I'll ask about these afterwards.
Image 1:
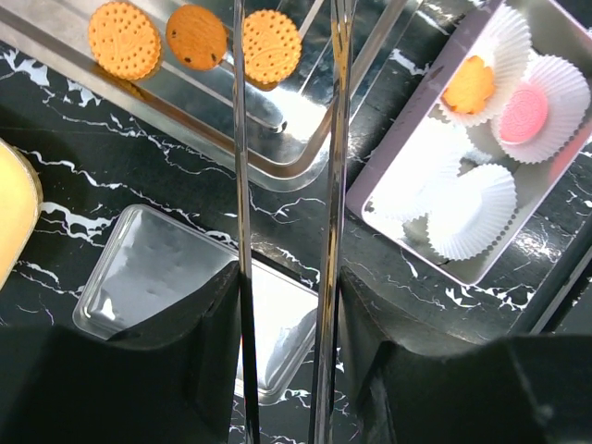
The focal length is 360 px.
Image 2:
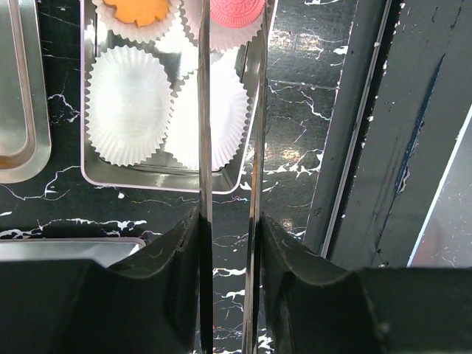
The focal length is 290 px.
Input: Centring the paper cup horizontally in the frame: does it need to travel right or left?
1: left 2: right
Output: 2: right
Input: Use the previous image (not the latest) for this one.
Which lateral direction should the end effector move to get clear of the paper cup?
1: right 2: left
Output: 2: left
